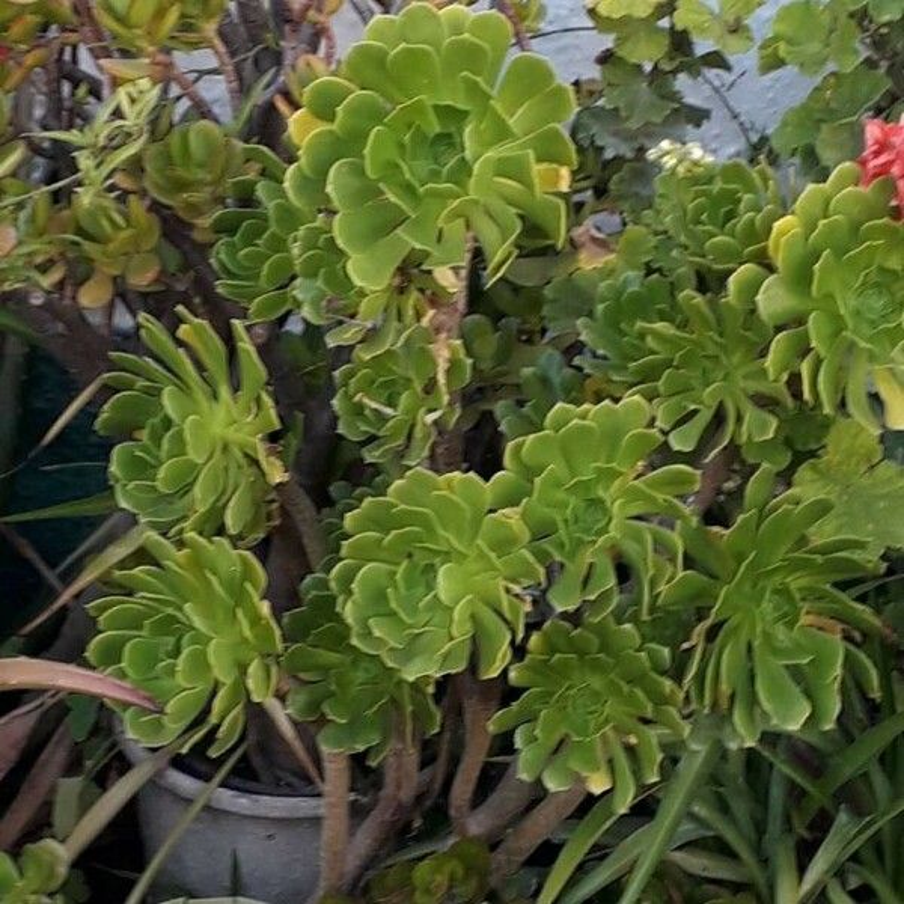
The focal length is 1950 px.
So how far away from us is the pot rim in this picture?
about 1.65m
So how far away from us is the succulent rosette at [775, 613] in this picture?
about 1.37m
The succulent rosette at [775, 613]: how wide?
about 0.18m
